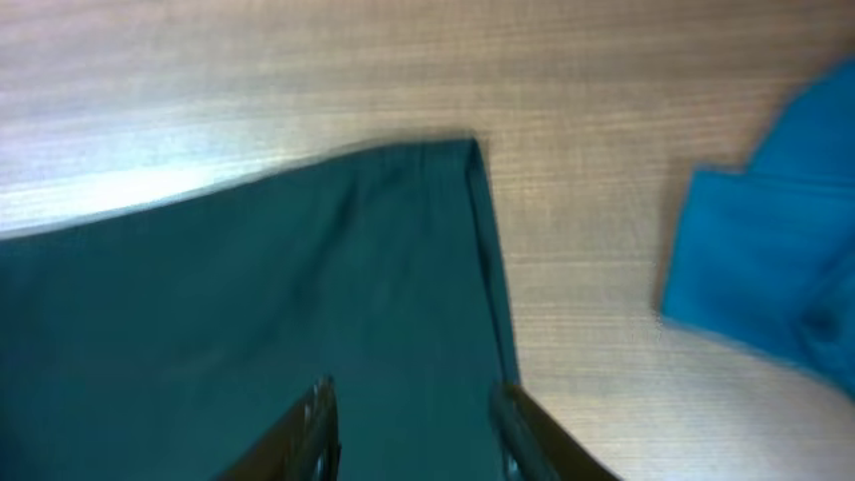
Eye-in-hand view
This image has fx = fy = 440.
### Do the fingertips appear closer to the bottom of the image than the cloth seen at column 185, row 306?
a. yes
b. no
a

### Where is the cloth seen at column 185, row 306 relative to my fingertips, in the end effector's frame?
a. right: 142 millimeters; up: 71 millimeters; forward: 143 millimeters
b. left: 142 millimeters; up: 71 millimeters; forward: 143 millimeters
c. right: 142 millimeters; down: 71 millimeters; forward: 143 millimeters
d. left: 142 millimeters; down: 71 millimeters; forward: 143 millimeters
d

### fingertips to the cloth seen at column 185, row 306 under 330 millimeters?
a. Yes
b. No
a

